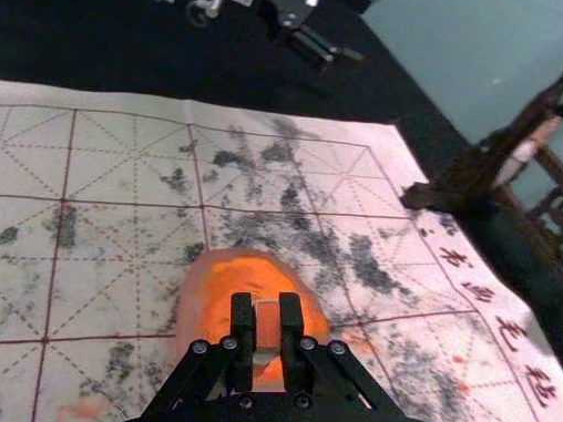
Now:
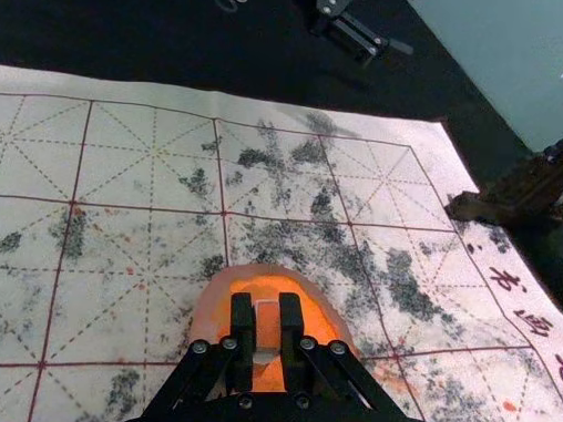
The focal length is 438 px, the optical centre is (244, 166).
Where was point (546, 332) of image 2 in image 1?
[489, 299]
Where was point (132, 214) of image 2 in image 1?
[119, 209]
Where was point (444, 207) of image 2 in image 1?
[399, 198]
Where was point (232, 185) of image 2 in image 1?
[208, 182]
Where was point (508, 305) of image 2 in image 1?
[456, 278]
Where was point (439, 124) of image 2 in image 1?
[392, 126]
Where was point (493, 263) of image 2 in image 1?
[443, 244]
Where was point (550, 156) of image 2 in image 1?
[484, 148]
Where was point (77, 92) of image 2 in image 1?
[60, 102]
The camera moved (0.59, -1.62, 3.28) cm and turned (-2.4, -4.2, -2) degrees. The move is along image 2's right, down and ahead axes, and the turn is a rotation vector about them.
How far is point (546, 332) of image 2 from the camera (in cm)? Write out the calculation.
In image 1: (489, 299)
Lens distortion: small
Corrected for the turn = (489, 299) rotated by (2.4, 4.2, 2) degrees = (525, 294)
Shift in y = 294 - 332 = -38 px
Pixels from centre = 294 - 166 = 128 px
Depth = (focal length · move down - pixels from centre · move ahead) / shift = (438 · (-1.62) - 128 · 3.28) / (-38) = (-709.56 - 419.84) / (-38) = -1129.4 / (-38) = 29.7 cm
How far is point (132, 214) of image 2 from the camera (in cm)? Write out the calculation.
In image 1: (119, 209)
Lens distortion: small
Corrected for the turn = (119, 209) rotated by (2.4, 4.2, 2) degrees = (152, 186)
Shift in y = 186 - 214 = -28 px
Pixels from centre = 186 - 166 = 20 px
Depth = (focal length · move down - pixels from centre · move ahead) / shift = (438 · (-1.62) - 20 · 3.28) / (-28) = (-709.56 - 65.6) / (-28) = -775.16 / (-28) = 27.7 cm
